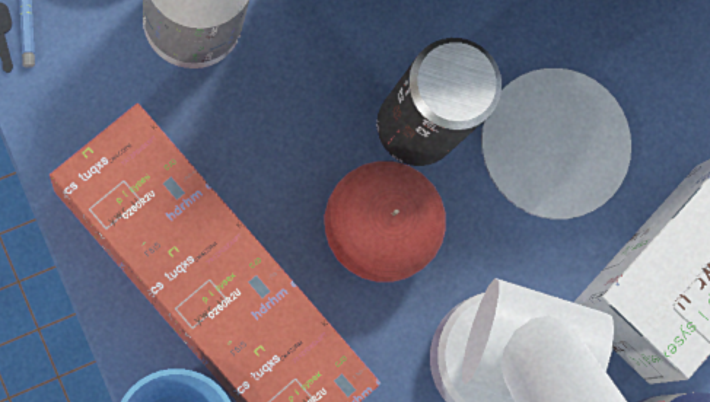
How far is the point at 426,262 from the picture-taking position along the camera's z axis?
1001 millimetres

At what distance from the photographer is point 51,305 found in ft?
6.230

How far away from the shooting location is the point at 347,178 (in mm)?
1000

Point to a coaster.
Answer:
(556, 143)

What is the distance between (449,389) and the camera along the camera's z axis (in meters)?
1.004

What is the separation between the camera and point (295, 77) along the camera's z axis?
105.2cm

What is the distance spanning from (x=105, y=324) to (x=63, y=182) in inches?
4.15

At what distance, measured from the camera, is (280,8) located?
3.470 ft

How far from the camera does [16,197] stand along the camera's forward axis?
1911 millimetres

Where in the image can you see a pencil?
(25,3)

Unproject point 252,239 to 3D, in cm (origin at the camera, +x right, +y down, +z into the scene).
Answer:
(-5.9, 2.2, 96.5)

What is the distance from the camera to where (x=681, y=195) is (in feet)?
3.385

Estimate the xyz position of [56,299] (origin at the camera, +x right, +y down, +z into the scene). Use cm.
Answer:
(-34.2, 11.3, 190.0)

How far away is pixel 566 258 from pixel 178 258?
25.8 centimetres
